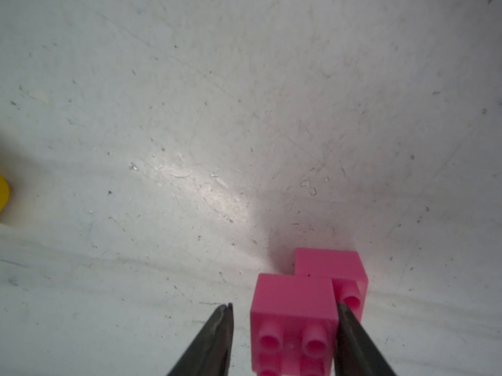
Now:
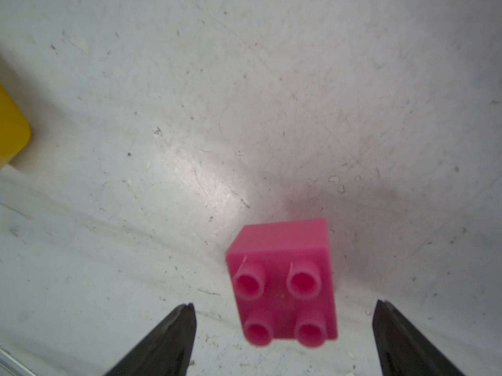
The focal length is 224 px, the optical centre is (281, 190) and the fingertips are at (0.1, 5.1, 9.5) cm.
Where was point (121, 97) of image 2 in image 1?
[91, 141]
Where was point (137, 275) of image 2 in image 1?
[140, 300]
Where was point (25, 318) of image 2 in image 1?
[41, 358]
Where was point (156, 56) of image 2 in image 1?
[116, 97]
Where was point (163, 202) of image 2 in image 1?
[151, 231]
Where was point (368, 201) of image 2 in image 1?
[339, 198]
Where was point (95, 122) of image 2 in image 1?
[70, 167]
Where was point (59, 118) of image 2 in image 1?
[34, 169]
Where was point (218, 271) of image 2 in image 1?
[215, 283]
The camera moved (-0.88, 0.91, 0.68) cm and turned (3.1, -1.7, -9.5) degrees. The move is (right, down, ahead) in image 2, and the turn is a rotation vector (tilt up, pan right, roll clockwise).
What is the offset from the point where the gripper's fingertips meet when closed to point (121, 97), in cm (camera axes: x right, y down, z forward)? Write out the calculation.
In image 1: (91, 141)
Lens distortion: small, but non-square pixels can throw off triangulation
Depth by eye ≈ 9.9 cm
Right of the camera ≈ -7.1 cm
Down from the camera ≈ -3.8 cm
From the fingertips = (right, down, depth) - fingertips = (-7.1, -3.8, 9.9) - (0.1, 5.1, 9.5) = (-7.2, -8.9, 0.4) cm
Between the fingers? no
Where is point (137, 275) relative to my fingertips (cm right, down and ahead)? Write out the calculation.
In image 1: (140, 300)
Lens distortion: small, but non-square pixels can throw off triangulation
Depth by eye ≈ 12.6 cm
Right of the camera ≈ -8.2 cm
Down from the camera ≈ 4.5 cm
From the fingertips = (right, down, depth) - fingertips = (-8.2, 4.5, 12.6) - (0.1, 5.1, 9.5) = (-8.3, -0.6, 3.1) cm
Between the fingers? no
